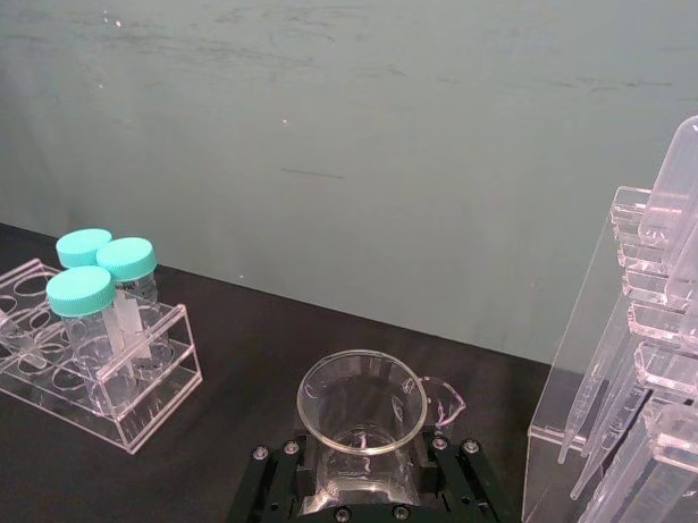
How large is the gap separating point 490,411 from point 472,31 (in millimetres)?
483

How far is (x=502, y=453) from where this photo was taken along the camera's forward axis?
11.90 inches

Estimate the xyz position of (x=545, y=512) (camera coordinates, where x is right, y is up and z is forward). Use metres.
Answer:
(0.118, -0.151, 0.270)

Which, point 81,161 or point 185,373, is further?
point 81,161

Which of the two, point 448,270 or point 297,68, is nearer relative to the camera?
point 297,68

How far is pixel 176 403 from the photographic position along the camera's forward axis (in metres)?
0.330

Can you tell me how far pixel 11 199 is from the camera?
45.80 inches

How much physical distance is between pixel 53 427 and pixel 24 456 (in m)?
0.024

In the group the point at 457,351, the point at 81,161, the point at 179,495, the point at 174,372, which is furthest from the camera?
the point at 81,161

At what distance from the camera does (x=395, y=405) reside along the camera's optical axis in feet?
0.519

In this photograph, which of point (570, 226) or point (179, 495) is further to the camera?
point (570, 226)

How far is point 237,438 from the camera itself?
30.8 cm

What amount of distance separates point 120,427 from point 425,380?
21.9cm

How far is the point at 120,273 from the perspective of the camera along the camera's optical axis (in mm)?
269

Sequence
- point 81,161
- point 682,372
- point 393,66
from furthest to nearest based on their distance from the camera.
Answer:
point 81,161
point 393,66
point 682,372

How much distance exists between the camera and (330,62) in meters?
0.670

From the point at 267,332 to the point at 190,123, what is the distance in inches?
22.54

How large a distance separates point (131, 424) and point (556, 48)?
610 millimetres

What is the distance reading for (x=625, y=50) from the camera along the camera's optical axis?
1.735 feet

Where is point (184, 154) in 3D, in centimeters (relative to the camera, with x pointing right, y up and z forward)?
(-32.1, 20.8, 86.3)

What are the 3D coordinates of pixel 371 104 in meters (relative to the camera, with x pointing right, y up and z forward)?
(0.035, 0.240, 0.681)

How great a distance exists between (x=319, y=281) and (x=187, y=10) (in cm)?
53.1

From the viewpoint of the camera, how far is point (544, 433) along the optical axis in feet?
1.014
